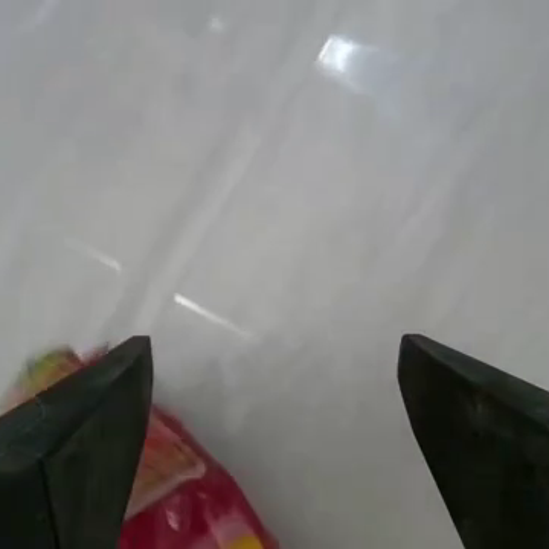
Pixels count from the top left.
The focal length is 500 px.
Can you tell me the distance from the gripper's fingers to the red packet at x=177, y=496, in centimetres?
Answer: 4.8
